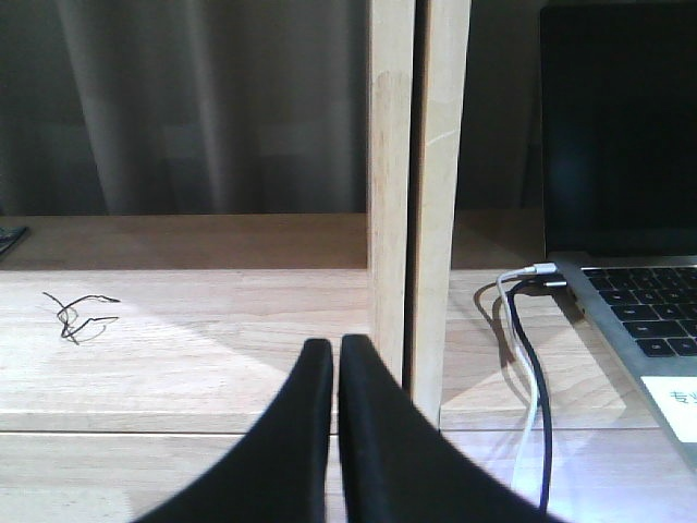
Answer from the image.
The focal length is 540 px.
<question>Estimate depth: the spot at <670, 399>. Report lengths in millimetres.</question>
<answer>316 millimetres.</answer>
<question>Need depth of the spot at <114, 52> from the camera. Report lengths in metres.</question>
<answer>0.594 metres.</answer>
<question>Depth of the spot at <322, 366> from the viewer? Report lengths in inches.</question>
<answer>4.0 inches.</answer>
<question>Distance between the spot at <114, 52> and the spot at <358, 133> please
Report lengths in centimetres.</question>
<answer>28.4 centimetres.</answer>
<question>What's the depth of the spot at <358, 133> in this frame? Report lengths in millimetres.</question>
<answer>638 millimetres.</answer>
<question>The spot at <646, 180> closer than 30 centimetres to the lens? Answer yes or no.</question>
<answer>No.</answer>
